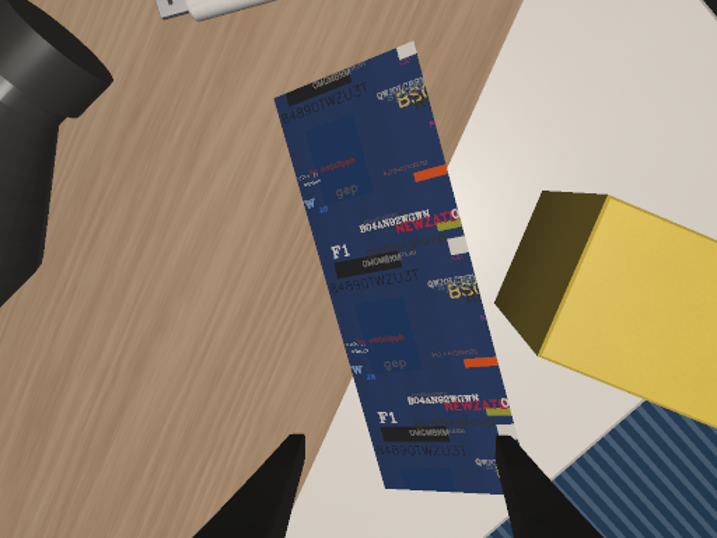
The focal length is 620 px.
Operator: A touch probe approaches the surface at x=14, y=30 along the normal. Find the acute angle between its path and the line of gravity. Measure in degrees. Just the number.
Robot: 4
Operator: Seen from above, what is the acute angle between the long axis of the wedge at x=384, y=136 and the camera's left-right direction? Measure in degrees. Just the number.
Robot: 74
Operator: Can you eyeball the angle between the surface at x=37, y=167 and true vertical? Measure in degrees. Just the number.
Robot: 4
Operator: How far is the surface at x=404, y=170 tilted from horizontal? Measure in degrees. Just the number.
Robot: 32
